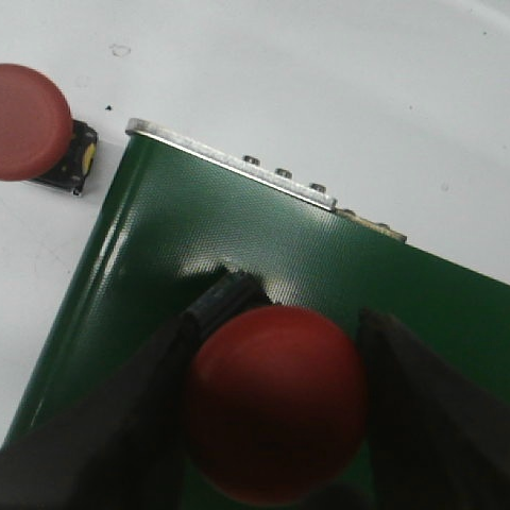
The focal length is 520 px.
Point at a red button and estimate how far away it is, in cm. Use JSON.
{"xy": [6, 116], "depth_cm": 17.2}
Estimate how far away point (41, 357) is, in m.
0.181
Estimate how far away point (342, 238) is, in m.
0.201
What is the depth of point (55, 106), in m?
0.175
